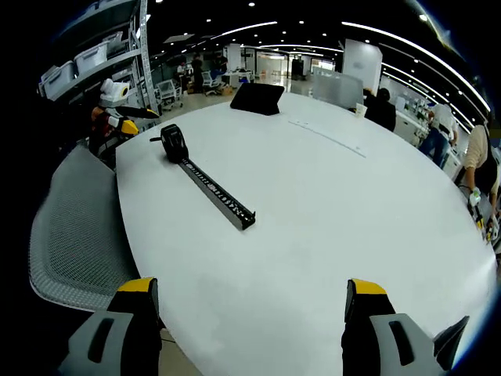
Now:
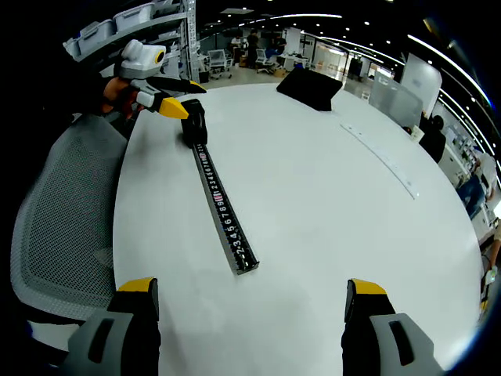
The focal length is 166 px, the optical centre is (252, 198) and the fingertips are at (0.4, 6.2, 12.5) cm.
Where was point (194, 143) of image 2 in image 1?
[179, 159]
